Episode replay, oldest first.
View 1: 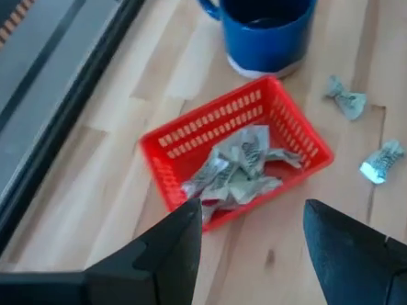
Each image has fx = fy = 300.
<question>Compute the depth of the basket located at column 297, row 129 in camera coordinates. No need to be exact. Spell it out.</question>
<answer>Two hundred eighty-eight millimetres.</answer>
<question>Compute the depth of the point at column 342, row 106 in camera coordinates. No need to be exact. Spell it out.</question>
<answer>Three hundred twenty-eight millimetres.</answer>
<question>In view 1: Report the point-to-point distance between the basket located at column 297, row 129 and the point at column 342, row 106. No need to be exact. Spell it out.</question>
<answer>Eighty-three millimetres.</answer>
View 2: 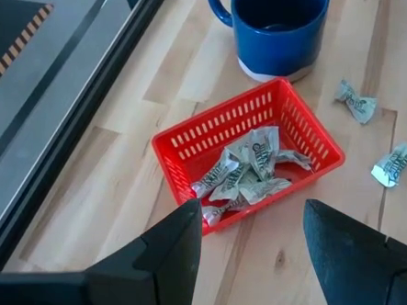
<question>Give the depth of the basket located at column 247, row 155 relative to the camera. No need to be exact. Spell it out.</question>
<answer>Three hundred nine millimetres.</answer>
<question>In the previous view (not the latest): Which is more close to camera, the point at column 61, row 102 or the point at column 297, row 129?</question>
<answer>The point at column 297, row 129.</answer>
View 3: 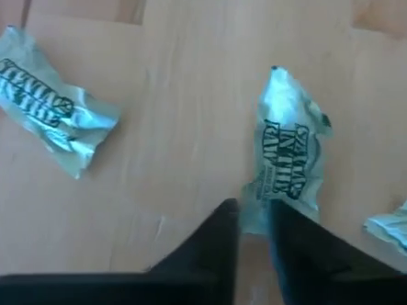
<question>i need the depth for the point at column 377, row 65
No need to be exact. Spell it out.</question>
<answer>One hundred twenty millimetres.</answer>
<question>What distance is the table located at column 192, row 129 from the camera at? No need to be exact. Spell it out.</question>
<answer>One hundred fourteen millimetres.</answer>
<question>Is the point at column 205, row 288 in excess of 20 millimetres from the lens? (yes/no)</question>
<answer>Yes.</answer>
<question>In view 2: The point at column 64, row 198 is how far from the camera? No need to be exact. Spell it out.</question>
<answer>Three hundred fifty-six millimetres.</answer>
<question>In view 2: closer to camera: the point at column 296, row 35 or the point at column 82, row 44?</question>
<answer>The point at column 296, row 35.</answer>
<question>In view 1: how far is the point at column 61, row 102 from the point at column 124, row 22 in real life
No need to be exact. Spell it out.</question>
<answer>One hundred forty-seven millimetres.</answer>
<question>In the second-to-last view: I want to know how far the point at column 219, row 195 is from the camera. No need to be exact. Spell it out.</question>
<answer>Three hundred millimetres.</answer>
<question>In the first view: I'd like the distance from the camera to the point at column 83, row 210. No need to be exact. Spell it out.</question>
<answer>Three hundred forty millimetres.</answer>
